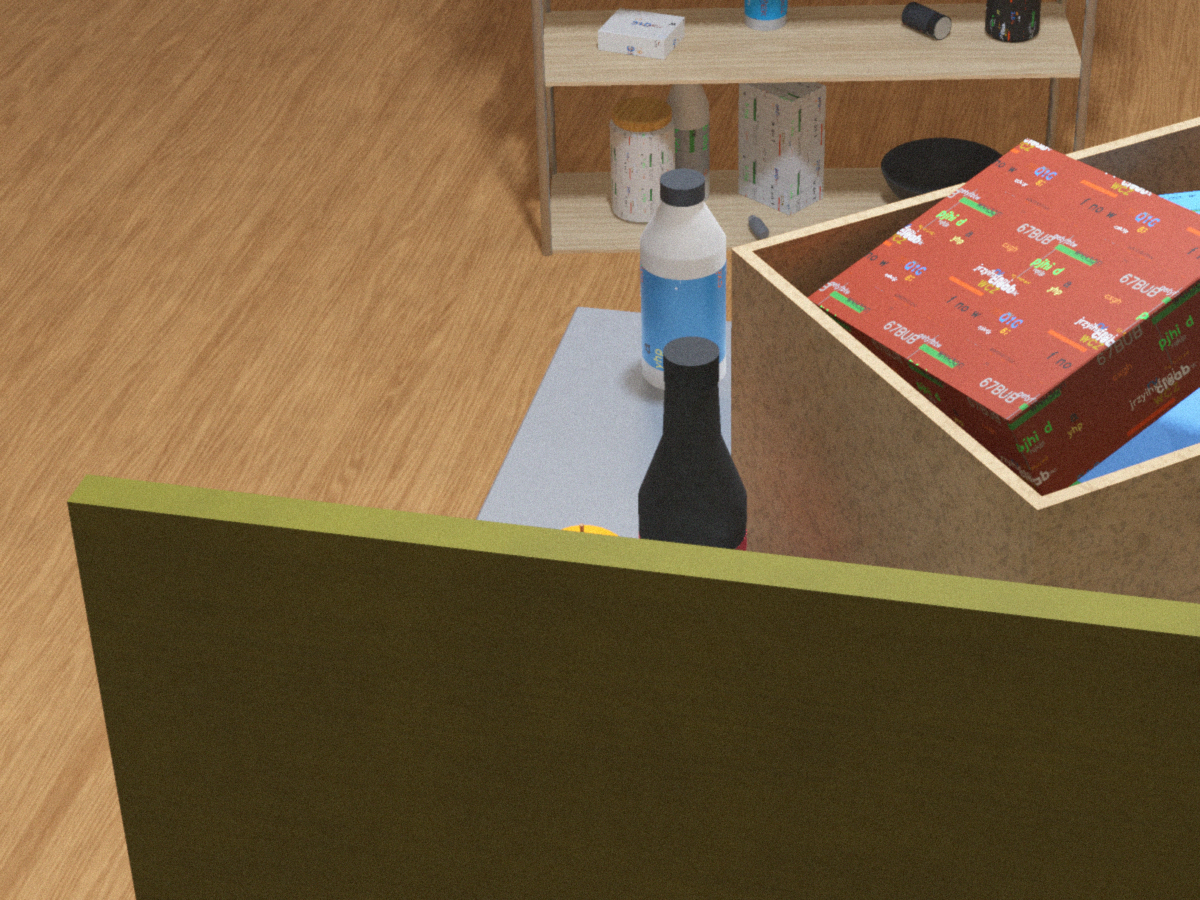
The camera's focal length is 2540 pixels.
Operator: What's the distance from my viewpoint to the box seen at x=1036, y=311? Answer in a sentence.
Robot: That's 1.35m.
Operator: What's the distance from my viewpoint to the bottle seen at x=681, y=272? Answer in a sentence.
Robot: That's 1.69m.
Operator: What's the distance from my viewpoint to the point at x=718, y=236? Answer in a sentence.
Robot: That's 1.70m.
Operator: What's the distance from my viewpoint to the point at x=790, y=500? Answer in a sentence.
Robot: That's 1.48m.
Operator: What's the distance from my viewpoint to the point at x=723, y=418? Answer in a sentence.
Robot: That's 1.71m.
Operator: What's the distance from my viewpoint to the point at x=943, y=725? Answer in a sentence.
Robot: That's 0.98m.
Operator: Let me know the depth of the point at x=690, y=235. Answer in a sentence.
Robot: It's about 1.68m away.
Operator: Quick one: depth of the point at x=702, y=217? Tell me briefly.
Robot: Estimated at 1.69m.
